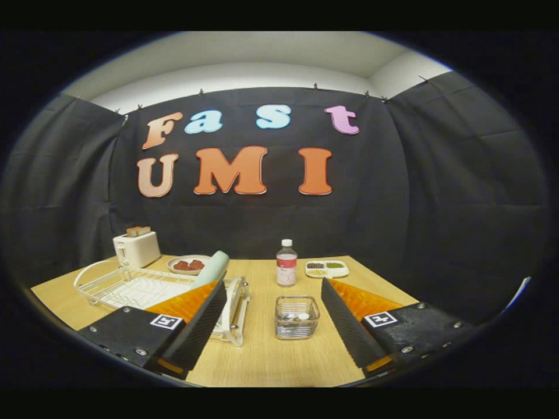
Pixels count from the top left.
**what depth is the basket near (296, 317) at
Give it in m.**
The basket near (296, 317) sits about 0.26 m away.

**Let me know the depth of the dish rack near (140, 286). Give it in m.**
0.40 m, roughly.

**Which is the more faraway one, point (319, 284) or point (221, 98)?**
Point (221, 98) is farther.

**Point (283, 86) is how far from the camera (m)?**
0.88 m.

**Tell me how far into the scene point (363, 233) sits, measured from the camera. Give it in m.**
I'd say 0.84 m.

